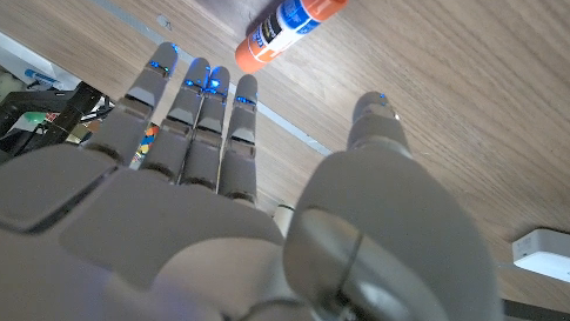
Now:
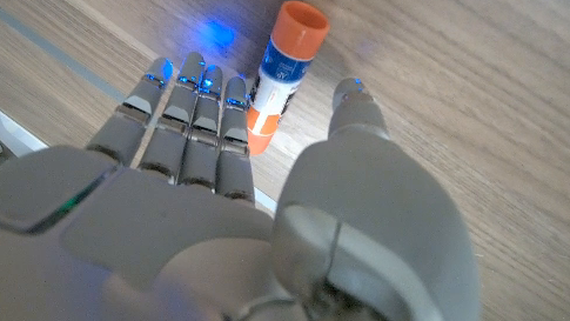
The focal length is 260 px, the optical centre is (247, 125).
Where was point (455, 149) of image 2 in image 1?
[428, 86]
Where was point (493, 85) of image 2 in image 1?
[466, 44]
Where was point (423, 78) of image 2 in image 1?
[417, 34]
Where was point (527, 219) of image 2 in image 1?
[464, 132]
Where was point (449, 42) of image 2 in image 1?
[443, 10]
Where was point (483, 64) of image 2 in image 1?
[464, 29]
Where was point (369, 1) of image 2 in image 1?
out of view
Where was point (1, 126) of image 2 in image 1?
out of view
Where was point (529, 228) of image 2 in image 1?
[464, 138]
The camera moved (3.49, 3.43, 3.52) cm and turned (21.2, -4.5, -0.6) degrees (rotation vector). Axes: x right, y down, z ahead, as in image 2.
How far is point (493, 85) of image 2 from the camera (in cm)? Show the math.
Match in image 1: (466, 44)
Lens distortion: small, but non-square pixels can throw off triangulation
Estimated depth ≈ 13.0 cm
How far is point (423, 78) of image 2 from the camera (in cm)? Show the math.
Match in image 1: (417, 34)
Lens distortion: small, but non-square pixels can throw off triangulation
Estimated depth ≈ 14.2 cm
